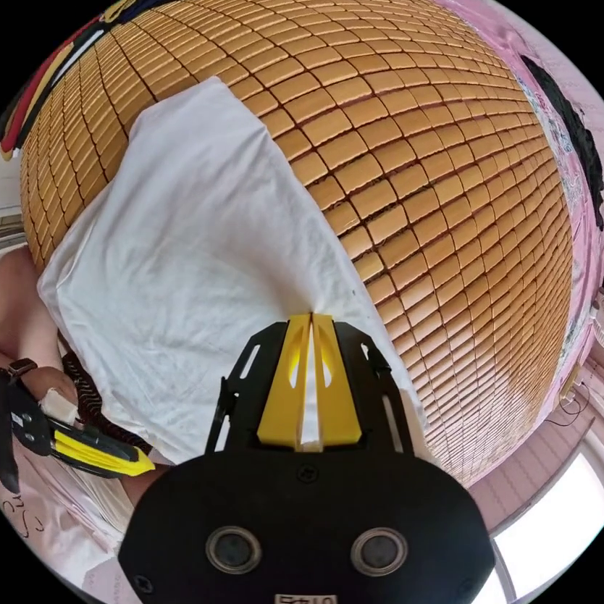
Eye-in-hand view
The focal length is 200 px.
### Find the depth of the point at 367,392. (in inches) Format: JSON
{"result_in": 2.7}

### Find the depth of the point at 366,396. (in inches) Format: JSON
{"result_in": 2.6}

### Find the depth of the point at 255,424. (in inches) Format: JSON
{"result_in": 2.3}

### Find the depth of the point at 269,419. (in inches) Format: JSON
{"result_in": 2.4}

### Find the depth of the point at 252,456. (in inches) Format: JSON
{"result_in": 1.8}

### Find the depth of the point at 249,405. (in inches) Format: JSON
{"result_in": 2.6}

